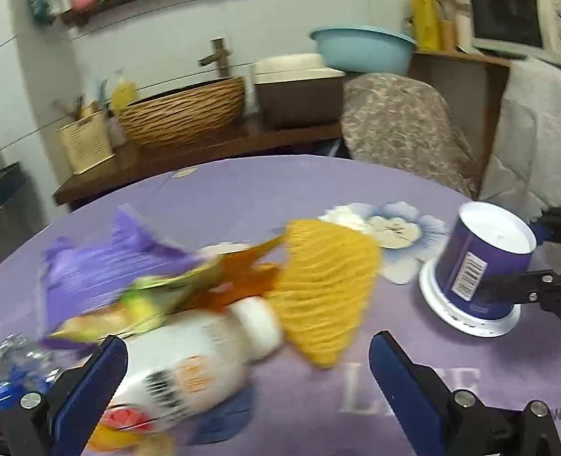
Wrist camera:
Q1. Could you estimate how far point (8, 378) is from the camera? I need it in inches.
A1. 5.4 in

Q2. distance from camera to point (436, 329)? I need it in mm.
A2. 203 mm

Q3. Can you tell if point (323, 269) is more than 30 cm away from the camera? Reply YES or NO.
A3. NO

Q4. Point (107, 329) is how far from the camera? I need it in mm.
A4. 150 mm

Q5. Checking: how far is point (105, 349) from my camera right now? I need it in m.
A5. 0.085 m

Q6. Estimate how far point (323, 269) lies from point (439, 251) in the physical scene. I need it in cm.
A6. 15.0 cm

